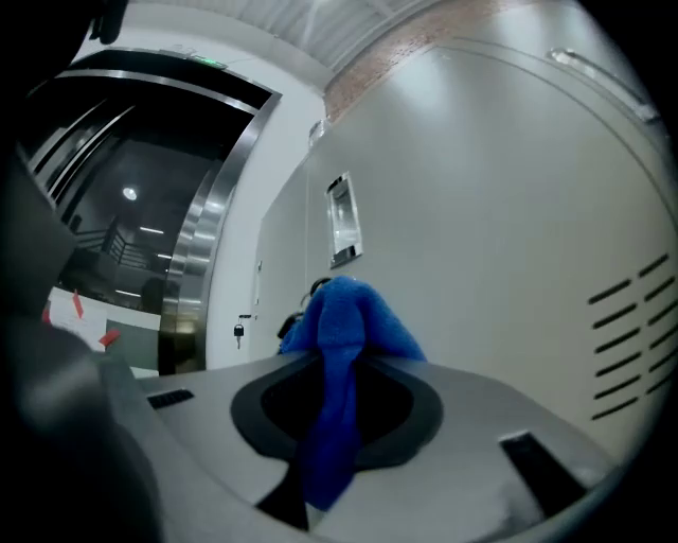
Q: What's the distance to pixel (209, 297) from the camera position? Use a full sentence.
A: In camera coordinates, pixel (209, 297) has a depth of 34.2 centimetres.
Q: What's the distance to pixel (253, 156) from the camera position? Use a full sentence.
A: In camera coordinates, pixel (253, 156) has a depth of 57.3 centimetres.
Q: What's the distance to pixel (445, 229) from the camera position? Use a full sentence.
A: In camera coordinates, pixel (445, 229) has a depth of 8.4 centimetres.
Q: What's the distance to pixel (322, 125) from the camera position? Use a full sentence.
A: In camera coordinates, pixel (322, 125) has a depth of 31.7 centimetres.
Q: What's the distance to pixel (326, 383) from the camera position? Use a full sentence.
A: In camera coordinates, pixel (326, 383) has a depth of 8.8 centimetres.
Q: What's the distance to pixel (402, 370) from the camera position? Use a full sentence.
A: In camera coordinates, pixel (402, 370) has a depth of 6.9 centimetres.
